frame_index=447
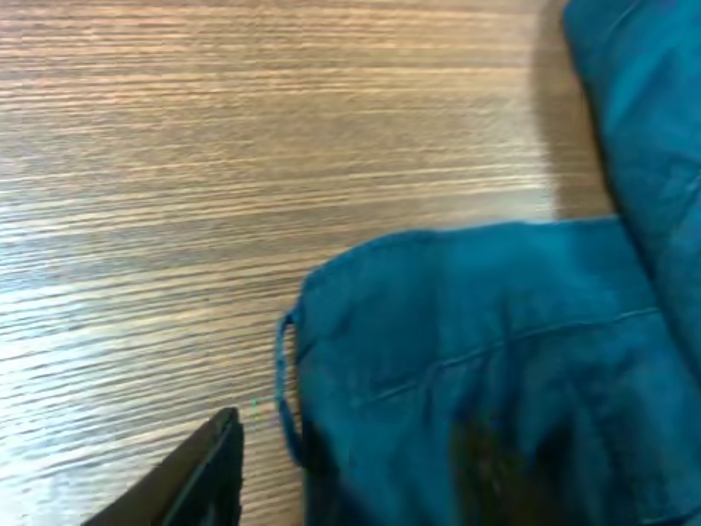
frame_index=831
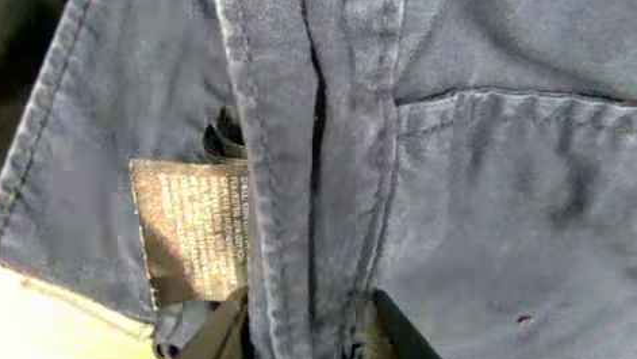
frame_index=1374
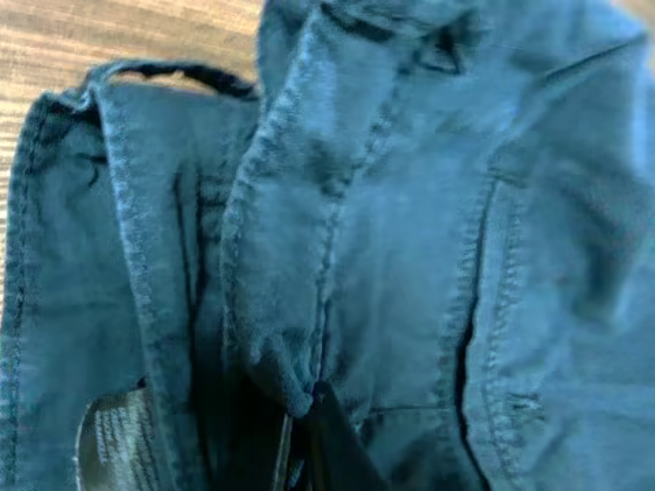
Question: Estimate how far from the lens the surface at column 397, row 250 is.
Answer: The camera is 5.9 inches from the surface at column 397, row 250.

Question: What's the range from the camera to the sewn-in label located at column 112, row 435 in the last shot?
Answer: Its depth is about 3.8 inches.

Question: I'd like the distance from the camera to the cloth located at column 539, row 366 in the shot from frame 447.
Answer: 6.1 inches from the camera.

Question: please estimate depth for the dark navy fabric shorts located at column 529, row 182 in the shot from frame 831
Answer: Looks like 5.9 inches.

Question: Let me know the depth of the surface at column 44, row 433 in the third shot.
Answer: Close to 3.6 inches.

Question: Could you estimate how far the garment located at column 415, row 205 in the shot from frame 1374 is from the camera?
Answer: Roughly 6.1 inches.

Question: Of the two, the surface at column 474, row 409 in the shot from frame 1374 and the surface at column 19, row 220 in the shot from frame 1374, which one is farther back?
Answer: The surface at column 474, row 409 in the shot from frame 1374 is further away.

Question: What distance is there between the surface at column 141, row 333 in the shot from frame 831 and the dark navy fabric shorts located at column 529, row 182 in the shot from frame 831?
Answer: It comes to 5.4 inches.

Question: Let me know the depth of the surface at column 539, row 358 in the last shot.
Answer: Close to 6.8 inches.

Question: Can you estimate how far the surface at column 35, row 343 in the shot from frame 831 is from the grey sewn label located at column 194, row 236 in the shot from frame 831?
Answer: approx 2.6 inches

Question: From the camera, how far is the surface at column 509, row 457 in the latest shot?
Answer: 6.2 inches.

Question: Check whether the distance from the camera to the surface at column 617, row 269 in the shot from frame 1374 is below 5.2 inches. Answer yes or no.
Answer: no

